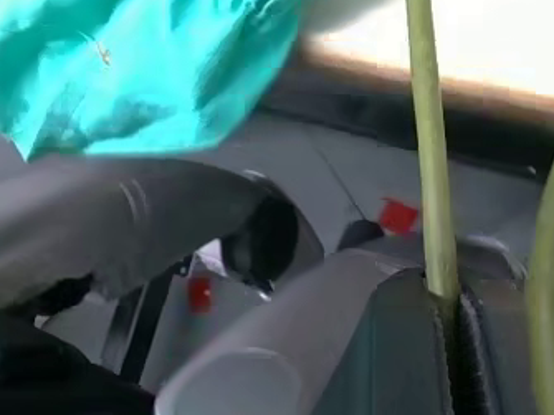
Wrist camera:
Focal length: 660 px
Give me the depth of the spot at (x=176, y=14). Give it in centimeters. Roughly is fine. 19 cm
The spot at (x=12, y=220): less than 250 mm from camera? no
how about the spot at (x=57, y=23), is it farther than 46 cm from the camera no
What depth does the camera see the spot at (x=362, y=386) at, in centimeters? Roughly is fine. 7 cm
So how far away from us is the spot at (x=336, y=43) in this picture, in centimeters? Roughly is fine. 20 cm
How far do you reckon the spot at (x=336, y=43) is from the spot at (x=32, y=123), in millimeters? 105 mm
